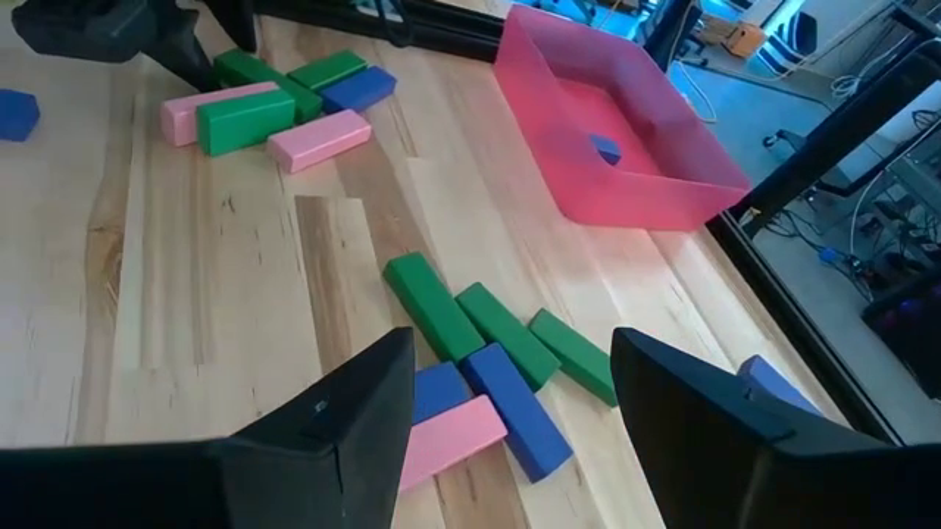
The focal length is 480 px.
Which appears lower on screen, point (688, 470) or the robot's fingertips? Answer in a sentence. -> In the picture, point (688, 470) appears lower than the robot's fingertips.
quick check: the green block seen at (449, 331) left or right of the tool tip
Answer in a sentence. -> Measured against the claw, the green block seen at (449, 331) lies left.
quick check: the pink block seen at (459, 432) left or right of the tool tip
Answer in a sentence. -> Measured against the claw, the pink block seen at (459, 432) lies left.
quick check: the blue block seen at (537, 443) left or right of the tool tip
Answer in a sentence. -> Measured against the claw, the blue block seen at (537, 443) lies right.
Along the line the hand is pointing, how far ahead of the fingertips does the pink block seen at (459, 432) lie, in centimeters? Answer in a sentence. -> Measured along the approach axis, the fingertips are short of the pink block seen at (459, 432) by 9.8 cm.
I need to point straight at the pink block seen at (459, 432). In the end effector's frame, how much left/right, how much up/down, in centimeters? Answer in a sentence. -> Aligning the claw with the pink block seen at (459, 432) in the tool frame takes 2.2 cm to the left and 10.6 cm down.
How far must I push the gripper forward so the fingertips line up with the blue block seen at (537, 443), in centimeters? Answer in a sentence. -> Only counting the approach direction, the blue block seen at (537, 443) is forward of the fingertip plane by 10.7 cm.
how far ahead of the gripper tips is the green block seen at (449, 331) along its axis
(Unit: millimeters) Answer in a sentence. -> Looking down the gripper's axis, the fingertips are behind the green block seen at (449, 331) by 148 mm.
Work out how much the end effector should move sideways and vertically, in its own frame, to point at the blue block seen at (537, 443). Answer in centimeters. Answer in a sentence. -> Aligning the claw with the blue block seen at (537, 443) in gripper coordinates takes 1.8 cm to the right and 12.0 cm down.
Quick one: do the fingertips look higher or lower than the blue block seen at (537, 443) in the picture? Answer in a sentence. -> The fingertips are higher in the picture.
